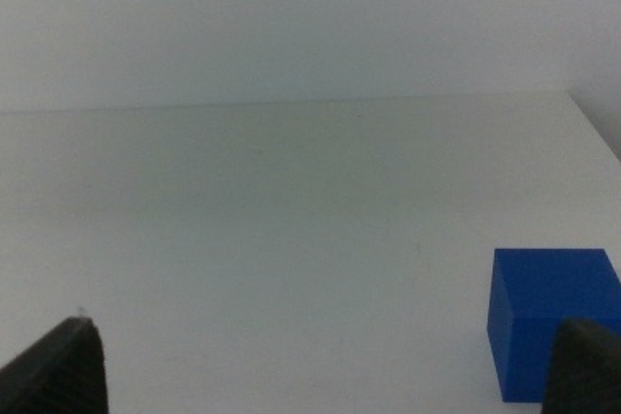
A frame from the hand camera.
required lateral move for the blue cube at x=554, y=284: right
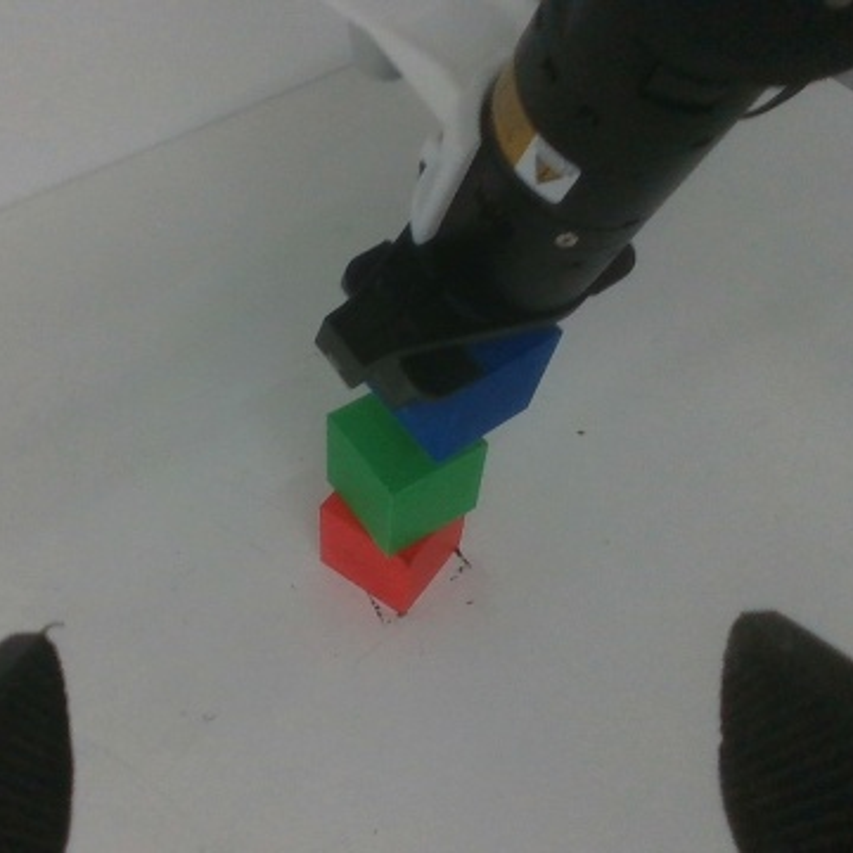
required lateral move for the green cube at x=411, y=494: right
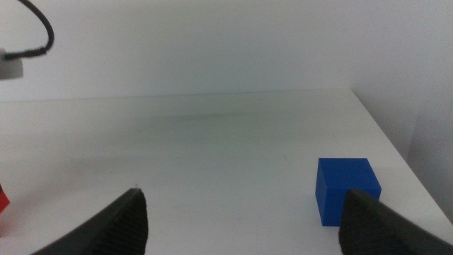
required lateral move for the blue cube at x=345, y=173: right
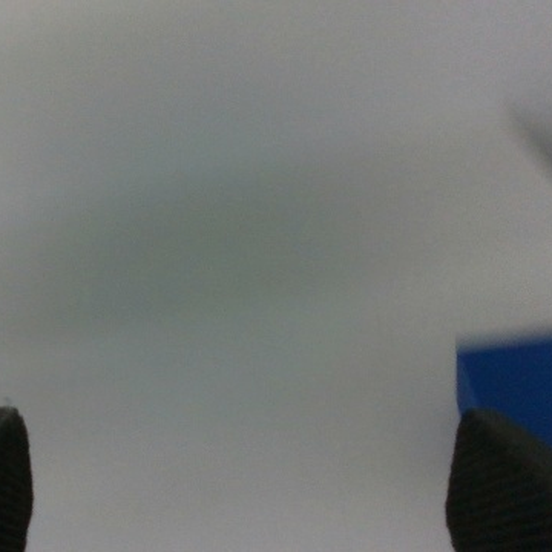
required lateral move for the blue cube at x=520, y=376: right
